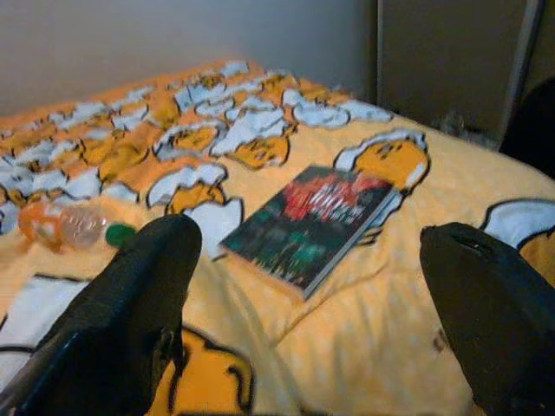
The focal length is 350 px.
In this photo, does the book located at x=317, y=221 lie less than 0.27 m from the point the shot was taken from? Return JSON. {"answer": false}
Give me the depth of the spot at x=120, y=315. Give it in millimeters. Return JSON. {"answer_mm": 60}
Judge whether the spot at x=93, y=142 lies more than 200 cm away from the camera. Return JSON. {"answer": false}
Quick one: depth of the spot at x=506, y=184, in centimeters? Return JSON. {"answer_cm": 45.7}
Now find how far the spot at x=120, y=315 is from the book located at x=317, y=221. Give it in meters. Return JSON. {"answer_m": 0.385}
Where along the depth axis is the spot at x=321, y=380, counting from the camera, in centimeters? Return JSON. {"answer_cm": 32.5}
